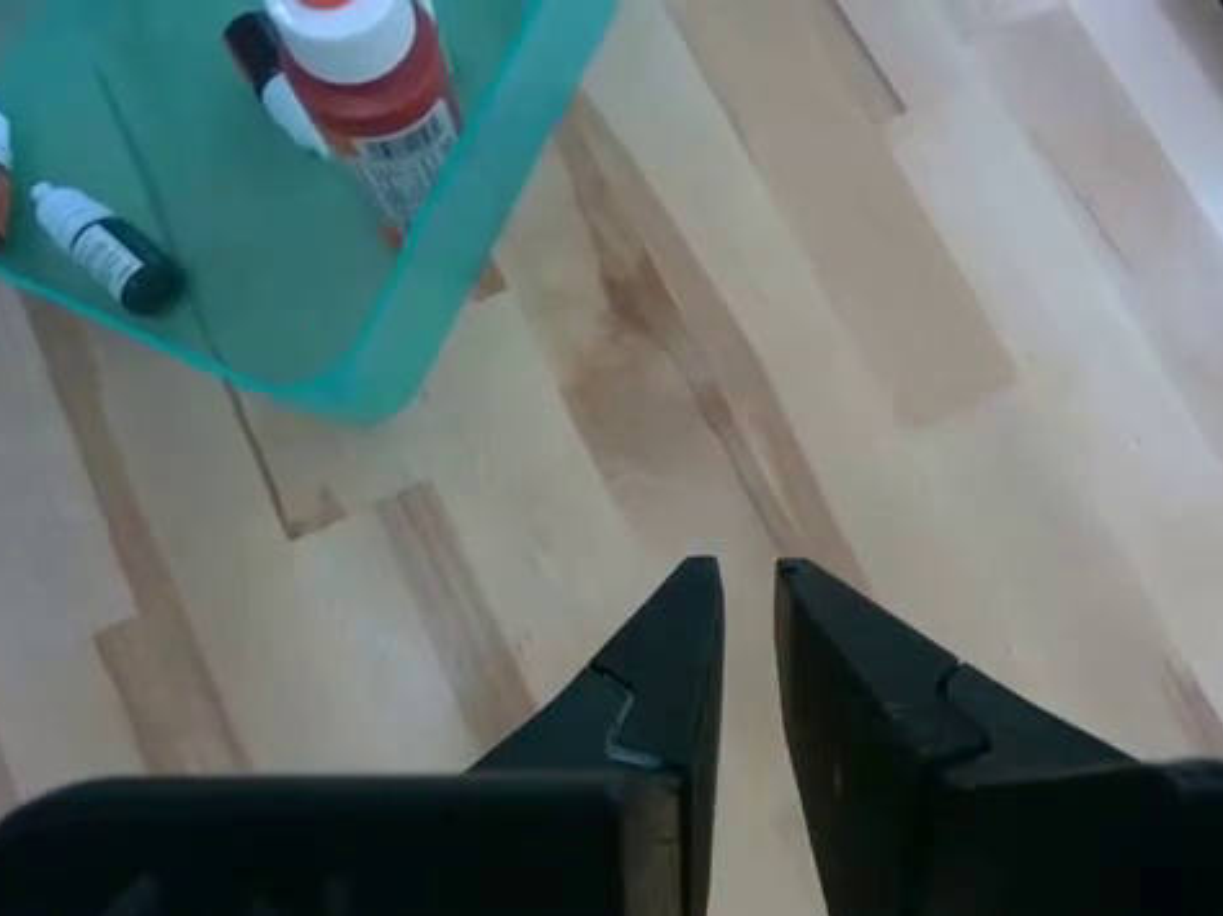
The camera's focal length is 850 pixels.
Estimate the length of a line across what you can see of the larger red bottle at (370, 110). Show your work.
Actual span ≈ 3.0 cm
Endpoints: (321, 126), (449, 86)
Span in the image = √((449 - 321)² + (126 - 86)²) = 134 px
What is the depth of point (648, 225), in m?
0.27
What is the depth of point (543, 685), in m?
0.23
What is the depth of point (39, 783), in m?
0.22
